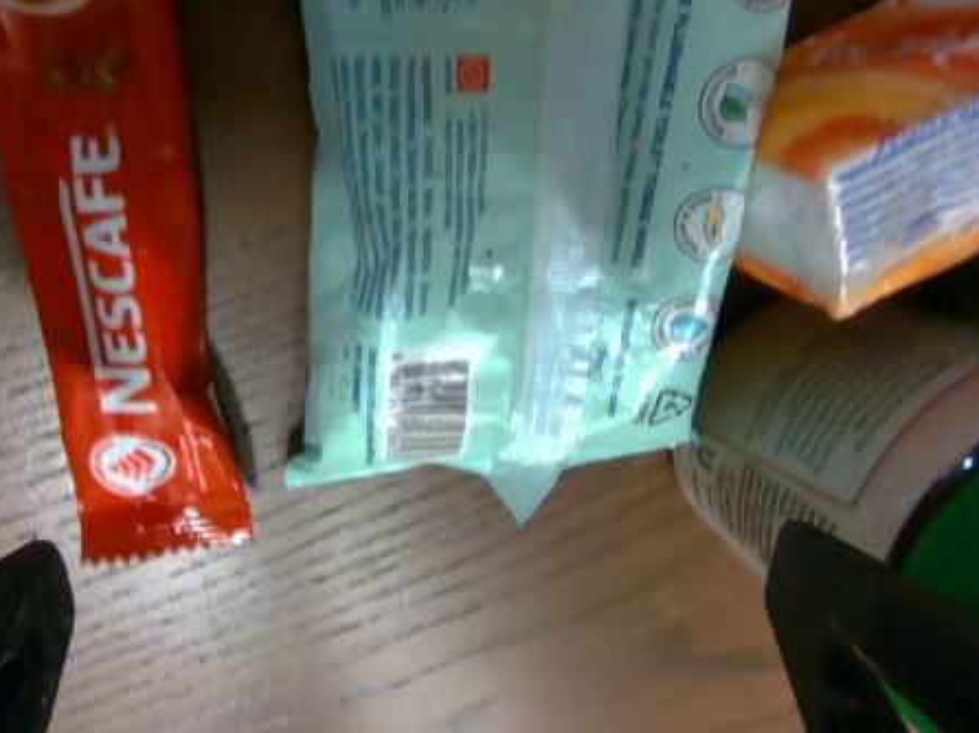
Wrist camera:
How far off is the thin red packet seen at [66, 1] from the fingertips in each gripper direction? Roughly is fine.
5 centimeters left, 7 centimeters up and 4 centimeters forward.
